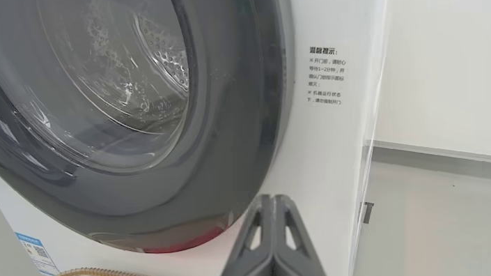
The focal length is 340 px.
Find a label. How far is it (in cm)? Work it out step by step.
Pixel: (325, 68)
Opposite edges: (323, 106), (329, 46)
Span in pixels = √((329 - 323)² + (106 - 46)²) = 60 px
Real span ≈ 4.5 cm
Distance from the camera = focal length · real span / span in pixels = 340 · 4.5 / 60 = 25.5 cm
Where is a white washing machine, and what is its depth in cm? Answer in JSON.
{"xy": [201, 75], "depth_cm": 25.9}
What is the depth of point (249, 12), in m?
0.223
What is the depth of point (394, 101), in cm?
85.9
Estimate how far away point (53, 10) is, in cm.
32.9
